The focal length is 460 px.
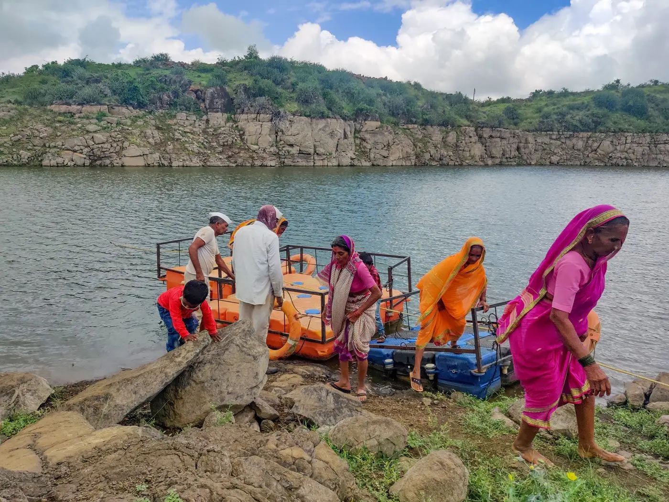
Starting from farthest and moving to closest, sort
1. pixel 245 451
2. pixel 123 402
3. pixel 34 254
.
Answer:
1. pixel 34 254
2. pixel 123 402
3. pixel 245 451

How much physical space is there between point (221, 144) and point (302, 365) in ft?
161

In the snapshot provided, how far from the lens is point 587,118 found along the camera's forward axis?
73.5 meters

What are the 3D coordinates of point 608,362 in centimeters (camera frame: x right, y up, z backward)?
(553, -225, -925)

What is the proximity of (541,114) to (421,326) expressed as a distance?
275 feet

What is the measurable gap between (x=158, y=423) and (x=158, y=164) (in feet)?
156

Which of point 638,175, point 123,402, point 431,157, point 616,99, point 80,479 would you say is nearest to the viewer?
point 80,479

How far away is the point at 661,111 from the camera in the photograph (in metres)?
76.2

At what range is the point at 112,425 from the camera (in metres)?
4.25

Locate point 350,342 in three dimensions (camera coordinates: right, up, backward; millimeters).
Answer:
(209, -1193, -5965)

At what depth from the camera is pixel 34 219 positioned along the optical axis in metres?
21.2

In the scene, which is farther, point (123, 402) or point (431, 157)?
point (431, 157)

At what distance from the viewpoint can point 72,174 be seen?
37594mm

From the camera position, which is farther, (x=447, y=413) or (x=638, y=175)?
(x=638, y=175)

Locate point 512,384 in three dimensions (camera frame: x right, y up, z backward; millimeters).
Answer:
(2968, -2233, -7648)

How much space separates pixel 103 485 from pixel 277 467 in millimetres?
1057

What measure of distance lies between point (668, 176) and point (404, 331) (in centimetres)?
5795

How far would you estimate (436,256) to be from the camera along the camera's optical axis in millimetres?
17594

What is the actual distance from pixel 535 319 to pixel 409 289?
7.04 metres

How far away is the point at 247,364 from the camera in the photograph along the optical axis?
16.0 feet

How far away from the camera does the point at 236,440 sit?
3555 mm

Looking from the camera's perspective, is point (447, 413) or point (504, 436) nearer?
point (504, 436)

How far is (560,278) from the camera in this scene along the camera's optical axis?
3.34m
